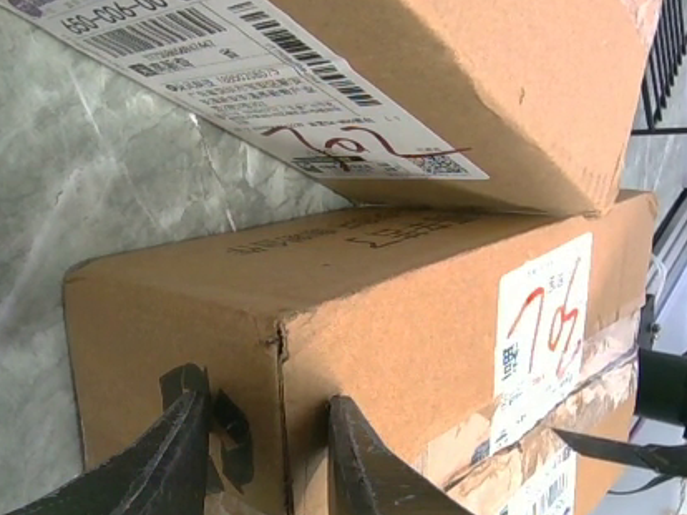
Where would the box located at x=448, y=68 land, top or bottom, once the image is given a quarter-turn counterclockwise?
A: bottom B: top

B

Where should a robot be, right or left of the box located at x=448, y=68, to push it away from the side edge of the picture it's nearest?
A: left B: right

B

